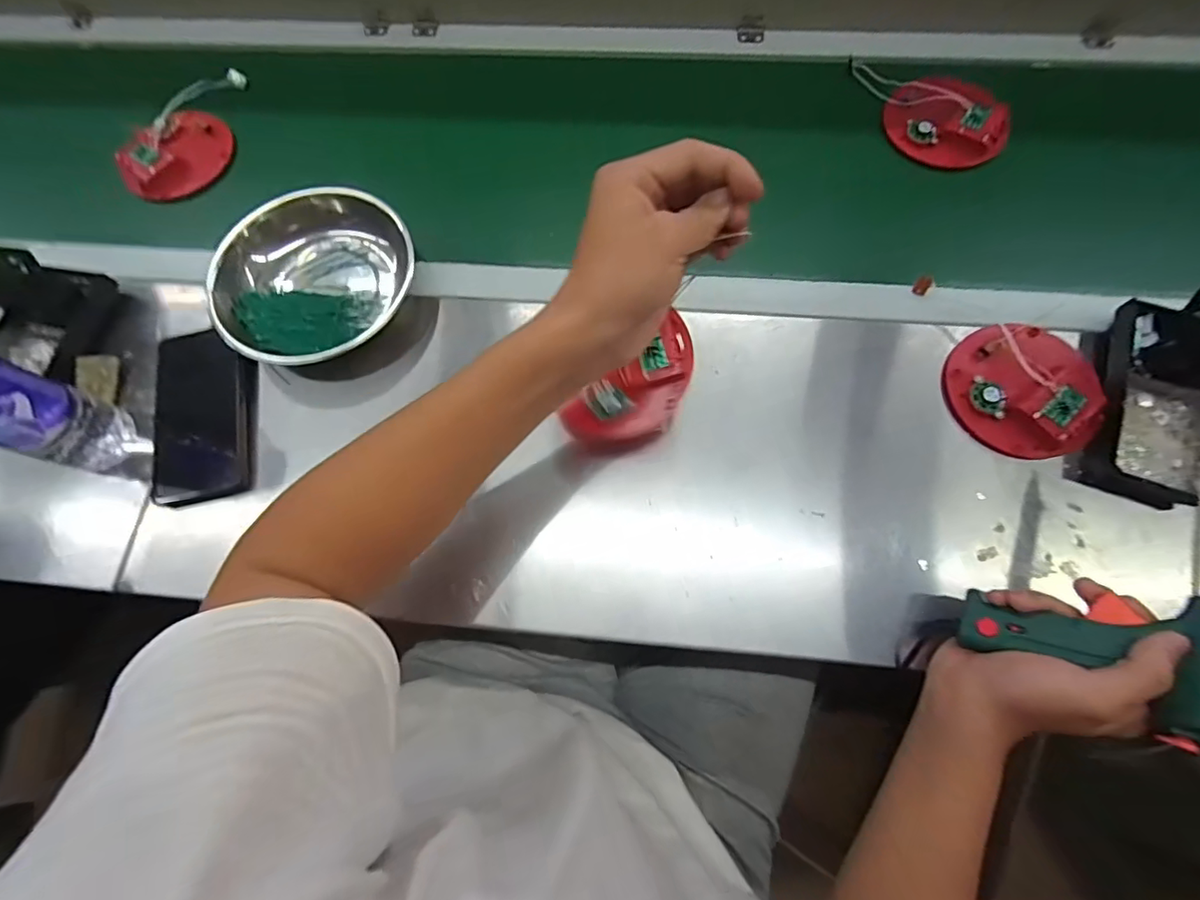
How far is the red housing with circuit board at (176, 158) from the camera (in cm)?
57.2
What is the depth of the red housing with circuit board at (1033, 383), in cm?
43.3
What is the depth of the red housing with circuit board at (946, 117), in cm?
54.3
